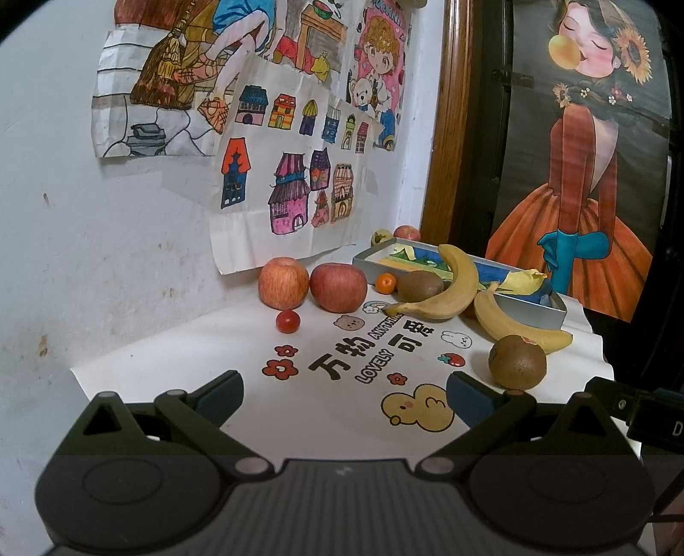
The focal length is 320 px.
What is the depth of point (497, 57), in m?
0.685
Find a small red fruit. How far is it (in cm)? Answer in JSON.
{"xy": [288, 321], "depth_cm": 32.0}
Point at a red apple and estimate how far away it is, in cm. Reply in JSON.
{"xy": [283, 279], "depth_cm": 35.3}
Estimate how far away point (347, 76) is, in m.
0.425
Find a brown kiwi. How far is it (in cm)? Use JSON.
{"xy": [516, 359], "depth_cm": 25.9}
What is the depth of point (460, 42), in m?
0.566
